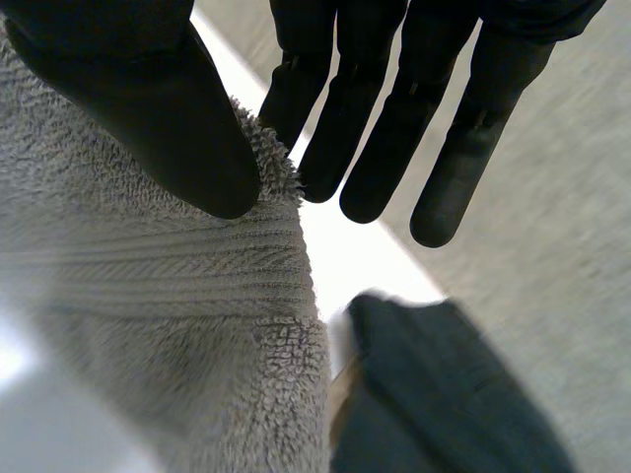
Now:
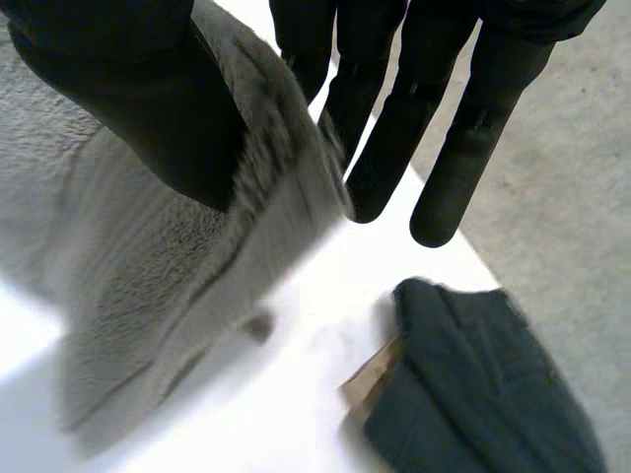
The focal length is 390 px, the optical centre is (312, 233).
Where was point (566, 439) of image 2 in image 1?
[537, 445]
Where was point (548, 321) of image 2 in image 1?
[496, 330]
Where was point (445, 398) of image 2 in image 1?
[414, 418]
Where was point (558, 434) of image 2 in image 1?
[529, 441]
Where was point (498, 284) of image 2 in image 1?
[445, 296]
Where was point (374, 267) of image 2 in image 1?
[323, 288]
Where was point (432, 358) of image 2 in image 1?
[395, 376]
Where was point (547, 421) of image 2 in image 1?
[517, 428]
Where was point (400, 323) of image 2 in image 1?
[358, 343]
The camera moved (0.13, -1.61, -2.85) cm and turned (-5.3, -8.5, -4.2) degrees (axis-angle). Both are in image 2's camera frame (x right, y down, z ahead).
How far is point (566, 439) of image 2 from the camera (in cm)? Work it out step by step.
In image 1: (537, 445)
Lens distortion: small
Corrected for the turn = (537, 445) rotated by (5.3, 8.5, 4.2) degrees = (591, 437)
Shift in x = 591 - 566 = 25 px
Pixels from centre = 591 - 312 = 279 px
Depth = (focal length * move right - pixels from centre * move ahead) / shift = (390 * 0.13 - 279 * (-2.85)) / 25 = (50.7 - (-795.15)) / 25 = 845.85 / 25 = 33.8 cm
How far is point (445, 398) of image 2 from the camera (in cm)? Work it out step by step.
In image 1: (414, 418)
Lens distortion: small
Corrected for the turn = (414, 418) rotated by (5.3, 8.5, 4.2) degrees = (460, 392)
Shift in x = 460 - 445 = 15 px
Pixels from centre = 460 - 312 = 148 px
Depth = (focal length * move right - pixels from centre * move ahead) / shift = (390 * 0.13 - 148 * (-2.85)) / 15 = (50.7 - (-421.8)) / 15 = 472.5 / 15 = 31.5 cm
